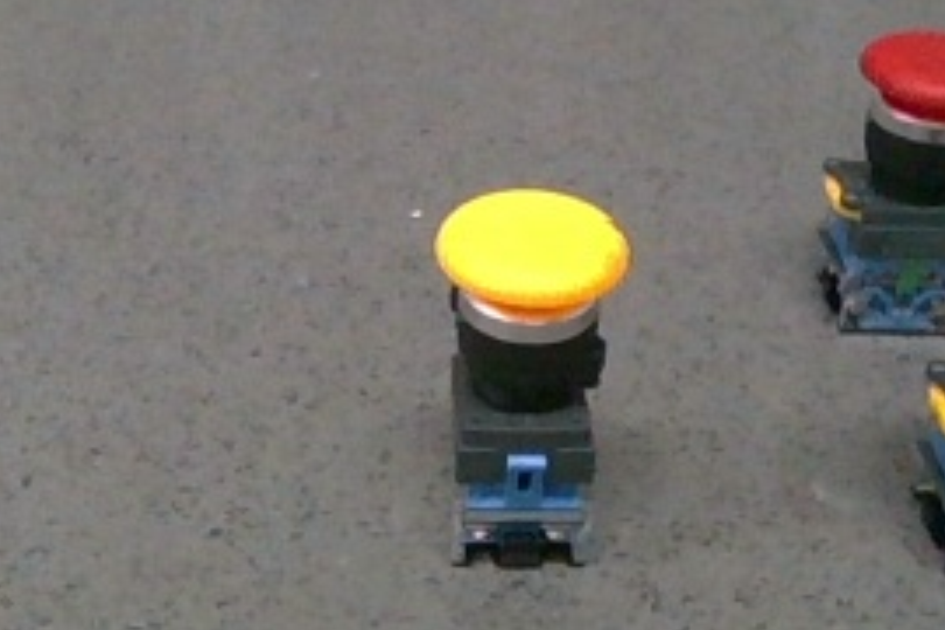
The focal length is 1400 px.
Tell me the distance from the camera to the red-capped push-button located at (x=936, y=75). The estimated depth of the red-capped push-button located at (x=936, y=75) from the camera is 347 mm.
80 mm: is the yellow-capped push-button located at (x=523, y=250) wider than that? Reply YES or NO. NO
Tell me the distance from the camera to the yellow-capped push-button located at (x=523, y=250). From the look of it, the yellow-capped push-button located at (x=523, y=250) is 277 mm from the camera.
